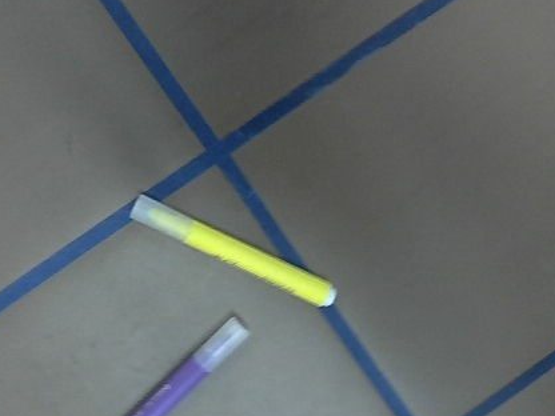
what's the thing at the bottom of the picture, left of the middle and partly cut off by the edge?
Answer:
it's a purple marker with a clear, whitish cap.
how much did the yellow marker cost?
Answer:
i can't tell its price from the photo.
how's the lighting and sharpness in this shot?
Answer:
dim and a bit blurry
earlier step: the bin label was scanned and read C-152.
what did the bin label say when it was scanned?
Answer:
the bin label read C-152.
What is the direct line distance between the surface at column 431, row 39 and the purple pen at column 166, row 400 in centimetres? Number only.
Answer:
27.3
What's the camera's distance to the surface at column 419, row 372 in centimetres? Number only.
Answer:
39.2
